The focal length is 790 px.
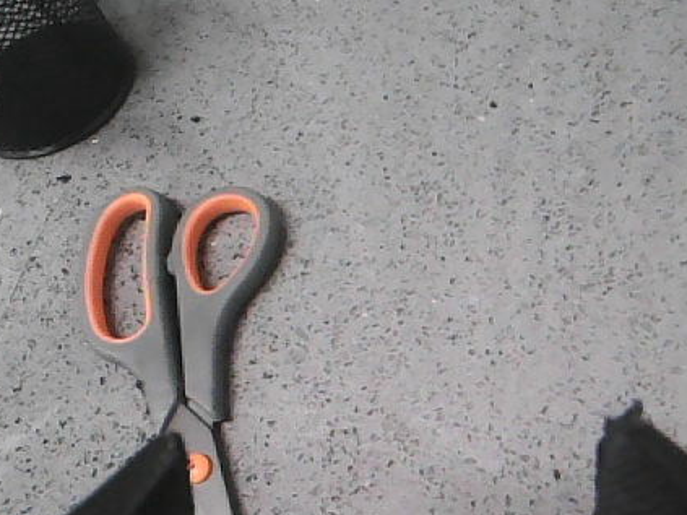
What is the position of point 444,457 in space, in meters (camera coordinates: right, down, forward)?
(0.032, 0.064, 0.252)

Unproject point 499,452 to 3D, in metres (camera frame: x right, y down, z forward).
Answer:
(0.049, 0.062, 0.248)

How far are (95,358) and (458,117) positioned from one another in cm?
17.0

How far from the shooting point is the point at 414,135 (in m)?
0.33

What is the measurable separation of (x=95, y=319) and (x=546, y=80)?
20.1cm

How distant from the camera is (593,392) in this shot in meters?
0.25

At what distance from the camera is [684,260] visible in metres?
0.27

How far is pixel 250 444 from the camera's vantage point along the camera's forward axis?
27.1cm

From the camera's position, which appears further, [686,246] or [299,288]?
[299,288]

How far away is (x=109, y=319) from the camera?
312 millimetres

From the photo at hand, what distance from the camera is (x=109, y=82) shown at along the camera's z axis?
14.54 inches

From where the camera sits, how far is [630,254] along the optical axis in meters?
0.27

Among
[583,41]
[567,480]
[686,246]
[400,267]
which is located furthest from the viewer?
[583,41]

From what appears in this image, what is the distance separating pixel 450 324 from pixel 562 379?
0.04m

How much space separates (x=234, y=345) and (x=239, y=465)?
4.5 centimetres

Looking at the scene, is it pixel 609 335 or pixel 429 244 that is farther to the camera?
pixel 429 244

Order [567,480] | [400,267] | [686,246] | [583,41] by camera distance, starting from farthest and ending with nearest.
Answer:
[583,41], [400,267], [686,246], [567,480]

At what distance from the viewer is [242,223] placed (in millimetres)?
323

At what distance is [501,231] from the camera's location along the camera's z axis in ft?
0.96

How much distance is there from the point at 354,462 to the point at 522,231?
103 millimetres

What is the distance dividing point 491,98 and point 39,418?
21.3 centimetres

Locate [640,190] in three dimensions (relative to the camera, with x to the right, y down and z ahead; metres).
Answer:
(0.109, -0.024, 0.286)

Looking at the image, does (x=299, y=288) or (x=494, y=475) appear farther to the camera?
(x=299, y=288)
